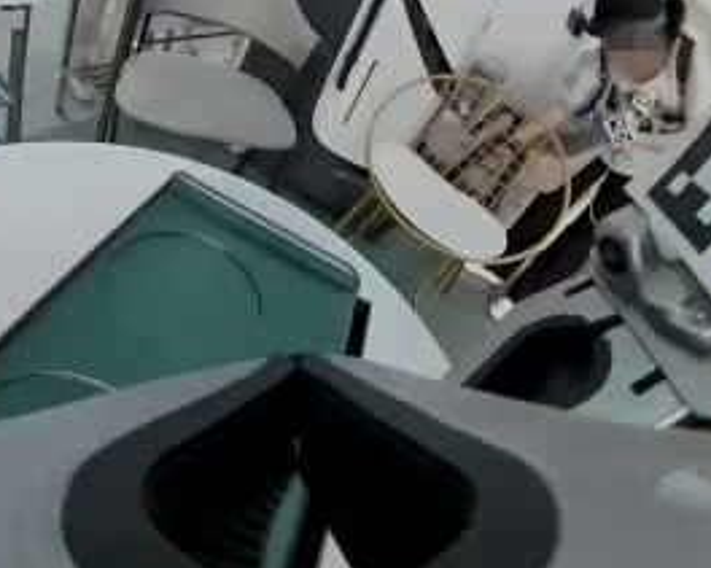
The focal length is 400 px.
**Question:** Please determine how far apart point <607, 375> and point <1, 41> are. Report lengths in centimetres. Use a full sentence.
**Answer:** The real-world distance between point <607, 375> and point <1, 41> is approximately 250.0 cm.

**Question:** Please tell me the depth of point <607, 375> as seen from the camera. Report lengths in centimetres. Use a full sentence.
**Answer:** The scene depth at point <607, 375> is 14.9 cm.

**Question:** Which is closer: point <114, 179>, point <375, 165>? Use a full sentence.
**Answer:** Comparing point <114, 179> and point <375, 165>, the smaller distance from the camera belongs to point <114, 179>.

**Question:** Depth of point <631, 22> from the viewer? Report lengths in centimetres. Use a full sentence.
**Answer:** The range from the camera to point <631, 22> is 85.4 cm.

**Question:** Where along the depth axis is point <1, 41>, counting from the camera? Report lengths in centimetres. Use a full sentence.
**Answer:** Looking through the camera, point <1, 41> is about 132.8 cm away.

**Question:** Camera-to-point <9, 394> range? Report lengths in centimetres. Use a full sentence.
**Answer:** Point <9, 394> lies at roughly 13.0 cm from the camera.

